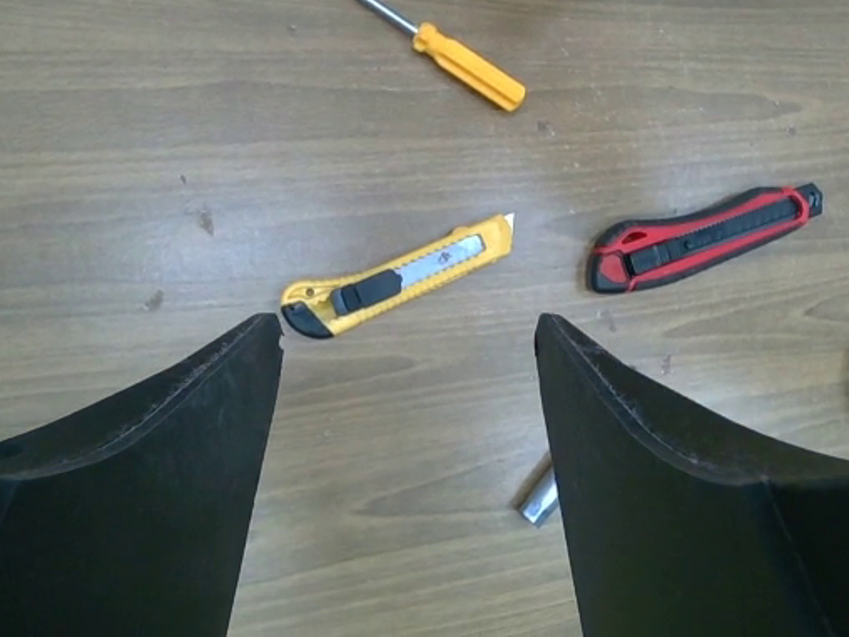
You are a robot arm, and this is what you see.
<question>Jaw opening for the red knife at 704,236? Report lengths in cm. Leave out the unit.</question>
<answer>3.2</answer>
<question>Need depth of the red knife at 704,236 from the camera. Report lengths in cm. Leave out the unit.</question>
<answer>37.2</answer>
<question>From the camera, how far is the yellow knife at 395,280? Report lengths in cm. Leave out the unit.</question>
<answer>33.8</answer>
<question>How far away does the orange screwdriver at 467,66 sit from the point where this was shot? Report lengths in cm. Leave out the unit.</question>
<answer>35.4</answer>
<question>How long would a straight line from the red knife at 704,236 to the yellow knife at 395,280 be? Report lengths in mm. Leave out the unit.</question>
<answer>179</answer>
